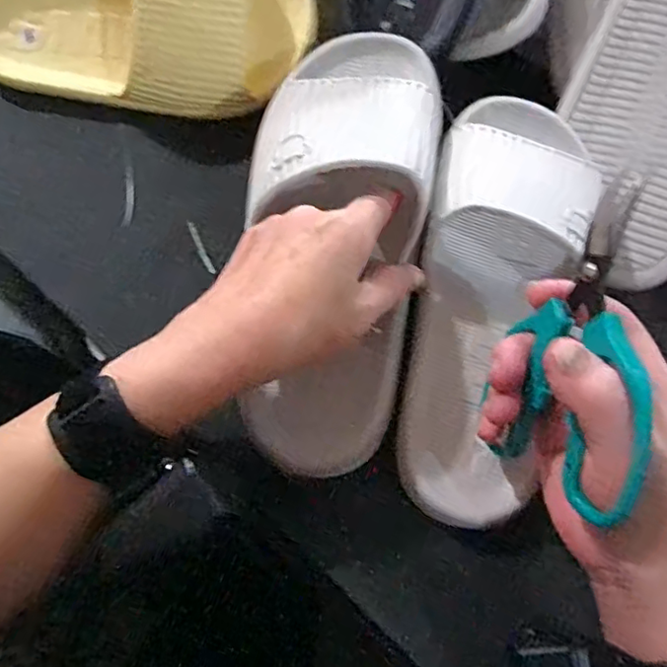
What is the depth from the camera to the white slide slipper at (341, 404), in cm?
35.0
